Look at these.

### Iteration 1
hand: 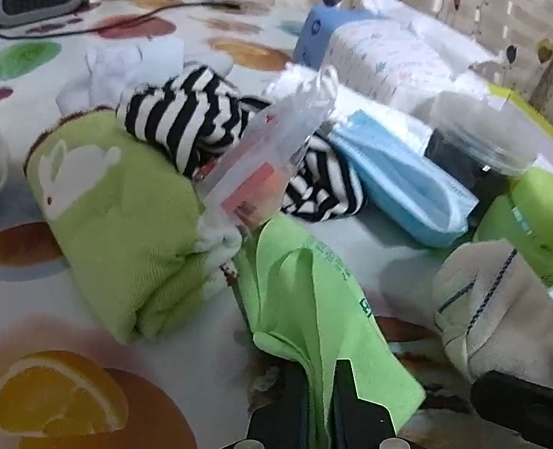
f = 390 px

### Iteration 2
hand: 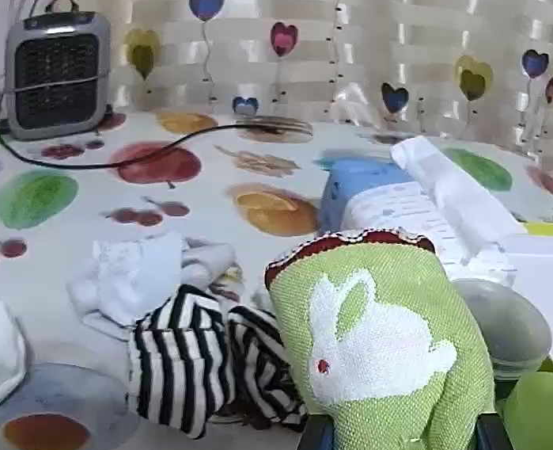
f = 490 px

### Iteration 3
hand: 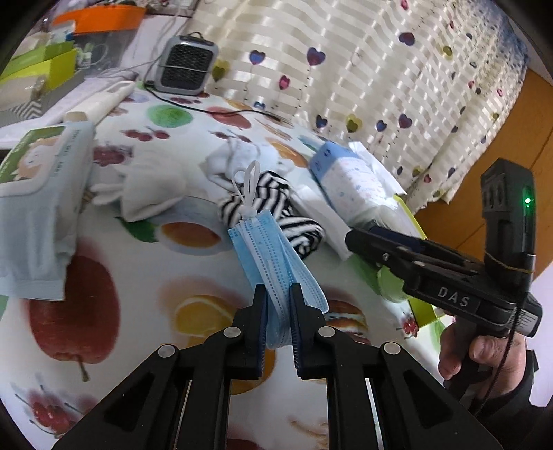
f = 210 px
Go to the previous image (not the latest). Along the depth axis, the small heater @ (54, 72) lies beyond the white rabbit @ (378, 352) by 349 mm.
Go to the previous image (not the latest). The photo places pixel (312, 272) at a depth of 131 mm.
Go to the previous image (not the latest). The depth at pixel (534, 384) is 196 mm.
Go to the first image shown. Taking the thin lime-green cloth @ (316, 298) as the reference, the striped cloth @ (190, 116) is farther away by 31 mm.
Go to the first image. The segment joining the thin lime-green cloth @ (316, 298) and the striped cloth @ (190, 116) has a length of 84 mm.
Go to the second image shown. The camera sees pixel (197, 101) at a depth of 674 mm.
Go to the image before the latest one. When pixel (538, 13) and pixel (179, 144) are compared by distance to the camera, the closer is pixel (179, 144).
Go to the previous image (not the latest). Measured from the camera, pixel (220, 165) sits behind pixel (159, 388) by 274 mm.
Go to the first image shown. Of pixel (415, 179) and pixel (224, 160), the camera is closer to pixel (224, 160).
